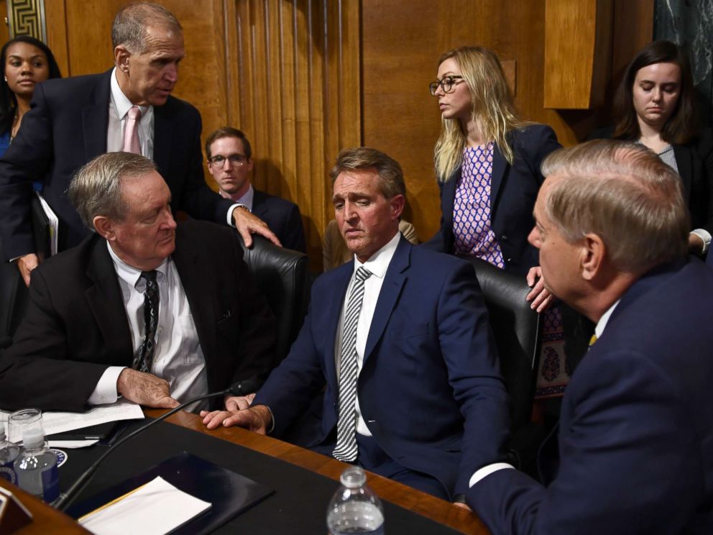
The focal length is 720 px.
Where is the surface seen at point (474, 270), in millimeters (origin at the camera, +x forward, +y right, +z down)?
(1919, 313, 7)

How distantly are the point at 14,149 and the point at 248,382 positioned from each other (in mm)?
1539

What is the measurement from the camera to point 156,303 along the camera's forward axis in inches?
81.9

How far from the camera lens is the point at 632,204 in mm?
1087

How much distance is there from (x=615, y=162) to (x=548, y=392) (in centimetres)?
159

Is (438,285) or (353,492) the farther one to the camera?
(438,285)

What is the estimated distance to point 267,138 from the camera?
3748mm

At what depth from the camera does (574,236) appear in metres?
1.15

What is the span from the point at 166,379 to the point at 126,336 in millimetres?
178

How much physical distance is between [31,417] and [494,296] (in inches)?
45.7

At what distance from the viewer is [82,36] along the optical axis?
4.08 m

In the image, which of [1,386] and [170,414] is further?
[1,386]

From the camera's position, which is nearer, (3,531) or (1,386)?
(3,531)

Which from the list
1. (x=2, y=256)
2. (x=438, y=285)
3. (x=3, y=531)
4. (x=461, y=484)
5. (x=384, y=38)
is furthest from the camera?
(x=384, y=38)

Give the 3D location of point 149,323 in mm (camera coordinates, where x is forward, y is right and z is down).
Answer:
(2059, -590, 161)

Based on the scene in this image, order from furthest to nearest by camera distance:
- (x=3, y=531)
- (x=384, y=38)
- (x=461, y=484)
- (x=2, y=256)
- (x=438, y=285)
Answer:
1. (x=384, y=38)
2. (x=2, y=256)
3. (x=438, y=285)
4. (x=461, y=484)
5. (x=3, y=531)

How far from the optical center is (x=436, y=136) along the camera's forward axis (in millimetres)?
3410

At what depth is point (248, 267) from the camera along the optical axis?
7.72ft

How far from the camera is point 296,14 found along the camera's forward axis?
353 cm

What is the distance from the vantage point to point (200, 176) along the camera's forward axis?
2850 mm

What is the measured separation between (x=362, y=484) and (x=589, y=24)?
7.31 ft

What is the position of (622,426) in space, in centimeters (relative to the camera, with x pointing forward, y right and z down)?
(99, 37, 22)

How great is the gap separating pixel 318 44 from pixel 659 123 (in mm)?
1654
